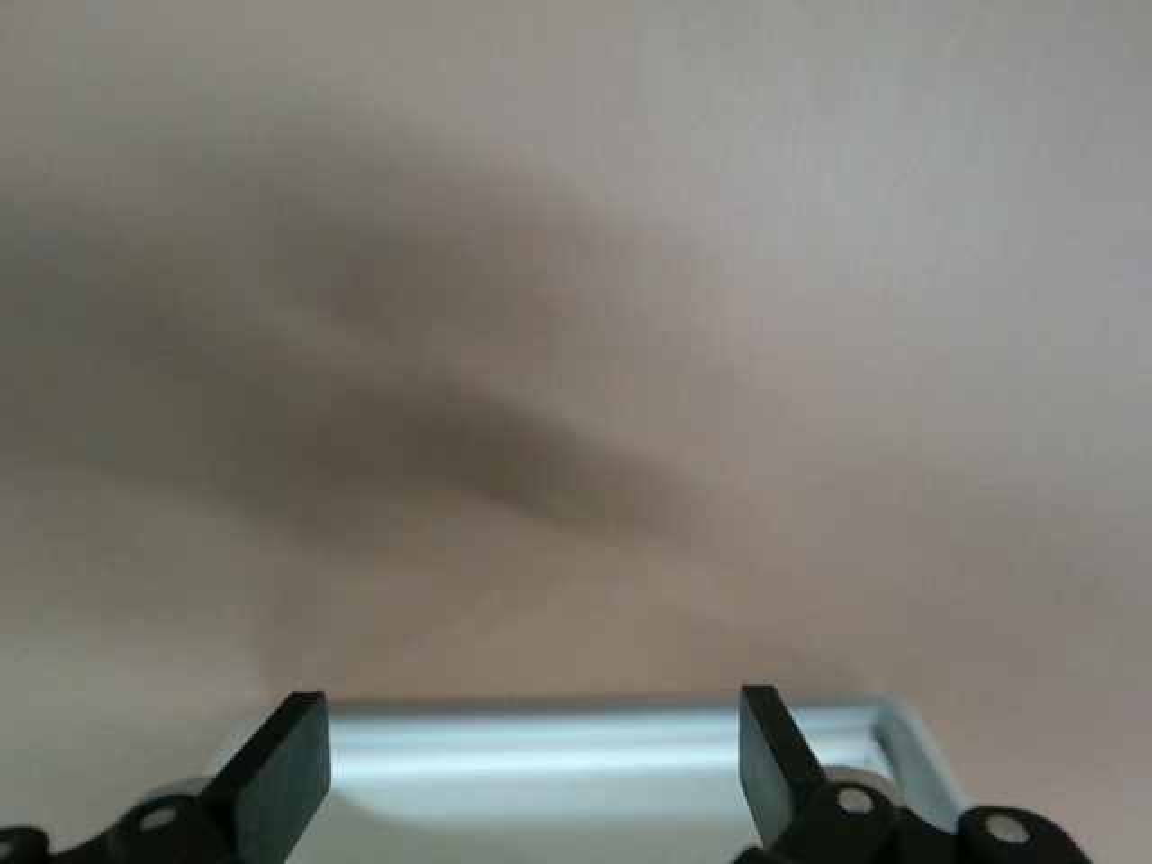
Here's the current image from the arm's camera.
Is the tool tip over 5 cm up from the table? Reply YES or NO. YES
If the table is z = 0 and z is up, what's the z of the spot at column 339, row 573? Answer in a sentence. Its height is 0.0 cm.
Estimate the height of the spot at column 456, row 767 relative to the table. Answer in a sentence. It's 2.5 cm up.
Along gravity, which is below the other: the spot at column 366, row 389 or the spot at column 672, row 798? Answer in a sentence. It's the spot at column 366, row 389.
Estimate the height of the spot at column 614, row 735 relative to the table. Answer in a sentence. It's 1.6 cm up.
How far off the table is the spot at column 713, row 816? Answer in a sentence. It's 3.2 cm up.
